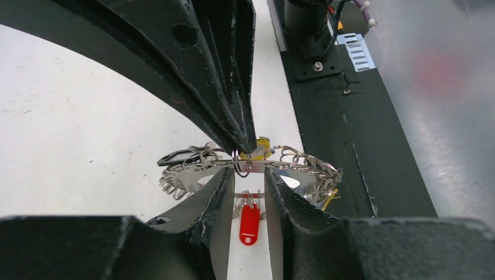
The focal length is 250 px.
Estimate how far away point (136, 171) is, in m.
0.336
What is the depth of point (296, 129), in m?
0.334
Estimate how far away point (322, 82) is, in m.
0.357
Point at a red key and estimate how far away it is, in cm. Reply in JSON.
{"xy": [250, 215], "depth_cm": 28.5}
